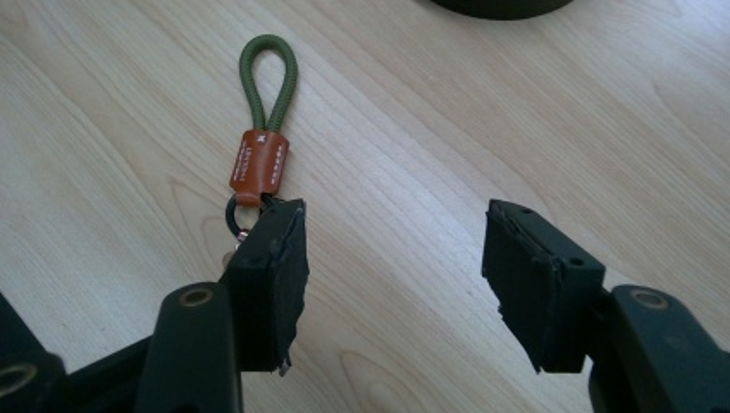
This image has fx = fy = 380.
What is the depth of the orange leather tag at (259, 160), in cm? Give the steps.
Actual size ≈ 3.9 cm
Endpoints: (249, 205), (267, 131)
Size in the image = √((267 - 249)² + (205 - 131)²) = 76 px
Distance from the camera = focal length × actual size / size in the image = 380 × 3.9 / 76 = 19.5 cm
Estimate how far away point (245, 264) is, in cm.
7.0
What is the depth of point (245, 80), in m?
0.209
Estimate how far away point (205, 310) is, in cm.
6.4
